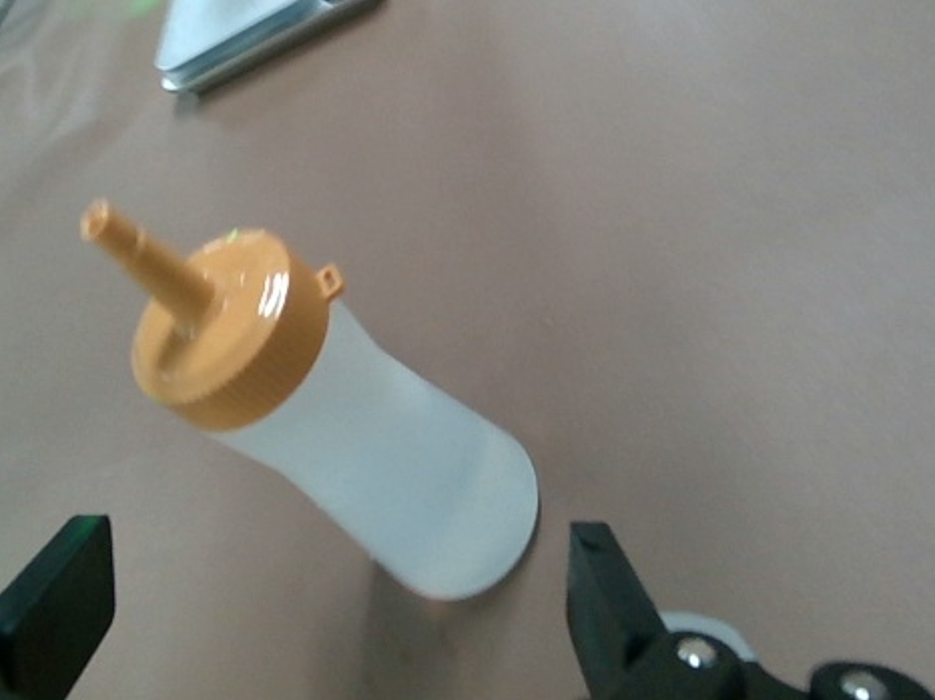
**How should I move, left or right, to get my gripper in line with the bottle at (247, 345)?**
Left

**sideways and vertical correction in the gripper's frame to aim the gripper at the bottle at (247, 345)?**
1.0 in left / 1.4 in up

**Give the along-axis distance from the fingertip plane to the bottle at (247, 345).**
About 1.1 in

